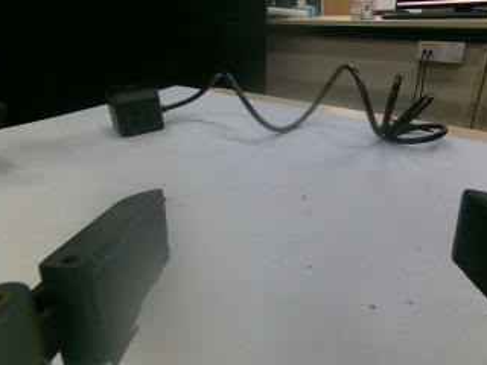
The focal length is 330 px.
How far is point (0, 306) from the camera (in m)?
0.054
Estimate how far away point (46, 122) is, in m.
0.504
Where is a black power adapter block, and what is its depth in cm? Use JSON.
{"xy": [133, 101], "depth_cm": 42.1}
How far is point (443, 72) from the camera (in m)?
1.338
